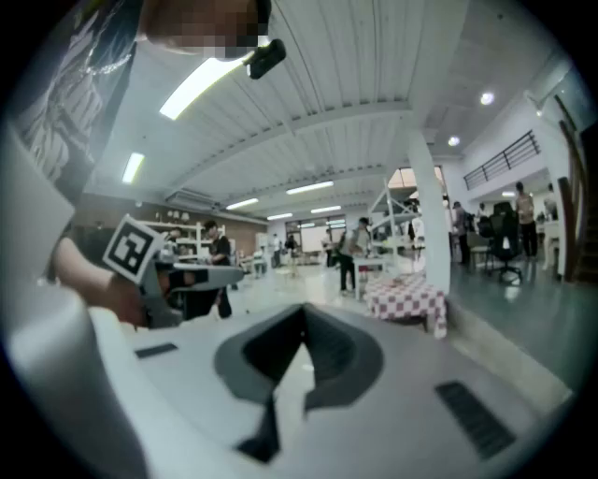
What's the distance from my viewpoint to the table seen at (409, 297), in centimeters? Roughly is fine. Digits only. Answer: 93
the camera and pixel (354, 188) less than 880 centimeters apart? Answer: yes
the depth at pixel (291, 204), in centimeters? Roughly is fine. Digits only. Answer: 544
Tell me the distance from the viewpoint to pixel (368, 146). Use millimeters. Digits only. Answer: 2368
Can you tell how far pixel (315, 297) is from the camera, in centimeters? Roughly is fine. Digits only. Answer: 288
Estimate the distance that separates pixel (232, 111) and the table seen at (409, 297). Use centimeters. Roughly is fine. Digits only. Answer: 285
